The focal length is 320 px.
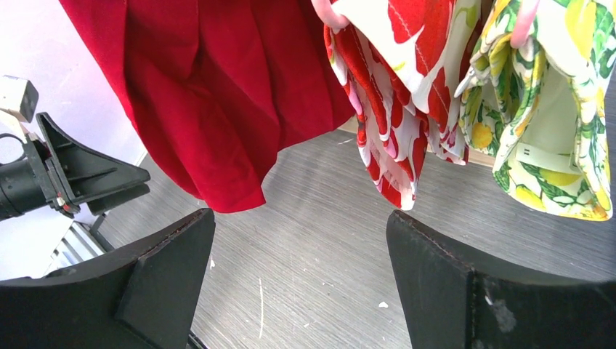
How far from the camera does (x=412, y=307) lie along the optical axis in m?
0.115

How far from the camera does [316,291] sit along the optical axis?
0.428 m

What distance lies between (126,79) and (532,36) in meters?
0.242

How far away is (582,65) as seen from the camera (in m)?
0.098

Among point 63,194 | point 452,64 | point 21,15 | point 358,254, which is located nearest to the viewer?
point 452,64

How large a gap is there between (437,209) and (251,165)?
0.240m

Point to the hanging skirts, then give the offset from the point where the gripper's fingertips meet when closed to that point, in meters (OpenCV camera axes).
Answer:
(236,163), offset (-0.071, -0.034, 0.194)

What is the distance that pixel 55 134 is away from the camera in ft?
1.062

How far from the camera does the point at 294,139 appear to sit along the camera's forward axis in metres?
0.428

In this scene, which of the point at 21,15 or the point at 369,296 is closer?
the point at 369,296

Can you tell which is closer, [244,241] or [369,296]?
[369,296]

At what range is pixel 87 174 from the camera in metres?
0.330

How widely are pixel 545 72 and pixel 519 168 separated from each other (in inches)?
2.98

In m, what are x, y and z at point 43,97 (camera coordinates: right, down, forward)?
(-0.501, -0.156, 0.597)

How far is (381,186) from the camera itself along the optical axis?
8.70 inches

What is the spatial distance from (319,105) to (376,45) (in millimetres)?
266

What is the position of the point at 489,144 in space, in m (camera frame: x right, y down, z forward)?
(0.158, -0.029, 0.265)

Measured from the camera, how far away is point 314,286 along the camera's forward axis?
1.415 ft
